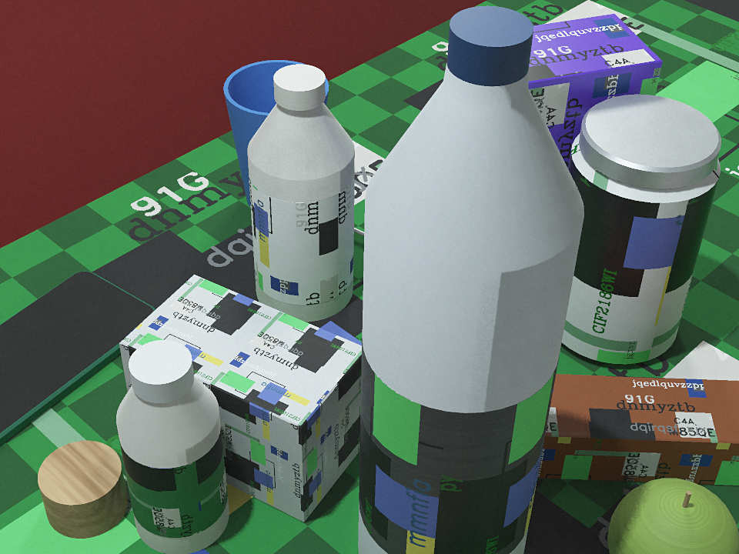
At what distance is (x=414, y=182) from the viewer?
1.410 feet

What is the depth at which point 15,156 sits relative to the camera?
104.2 centimetres

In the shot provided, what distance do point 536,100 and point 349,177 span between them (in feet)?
0.394

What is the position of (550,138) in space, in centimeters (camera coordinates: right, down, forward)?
(6.9, -5.3, 43.6)

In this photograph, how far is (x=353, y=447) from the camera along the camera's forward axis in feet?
2.130

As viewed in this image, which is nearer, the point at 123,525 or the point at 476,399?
the point at 476,399

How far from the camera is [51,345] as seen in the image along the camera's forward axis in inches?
27.98

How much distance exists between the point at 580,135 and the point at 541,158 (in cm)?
23.9

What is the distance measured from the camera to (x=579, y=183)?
0.652 meters

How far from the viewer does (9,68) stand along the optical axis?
99.3 centimetres

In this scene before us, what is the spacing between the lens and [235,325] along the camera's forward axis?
625 mm

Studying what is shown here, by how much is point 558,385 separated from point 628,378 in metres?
0.042

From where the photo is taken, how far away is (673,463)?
0.636m

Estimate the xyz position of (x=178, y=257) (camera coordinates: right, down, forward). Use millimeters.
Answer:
(-132, -14, 790)

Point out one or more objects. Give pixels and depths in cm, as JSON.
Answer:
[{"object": "bottle", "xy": [464, 305], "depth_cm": 43.7}]

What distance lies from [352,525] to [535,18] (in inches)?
23.56

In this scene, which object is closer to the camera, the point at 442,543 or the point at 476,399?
the point at 476,399

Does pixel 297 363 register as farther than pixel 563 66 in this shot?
No
